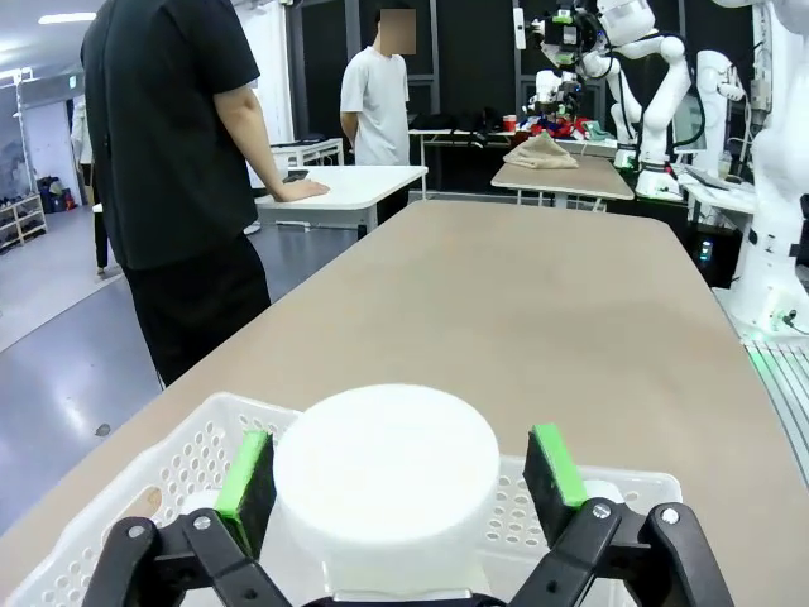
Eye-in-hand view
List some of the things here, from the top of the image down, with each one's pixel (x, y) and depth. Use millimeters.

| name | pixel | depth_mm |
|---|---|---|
| red cup | [510, 123] | 4109 |
| white table | [435, 137] | 4511 |
| white table | [298, 156] | 3826 |
| white table | [594, 177] | 1970 |
| white table | [354, 195] | 1215 |
| white table | [740, 206] | 1514 |
| white shelf rack | [15, 218] | 4970 |
| white plastic basket | [197, 455] | 258 |

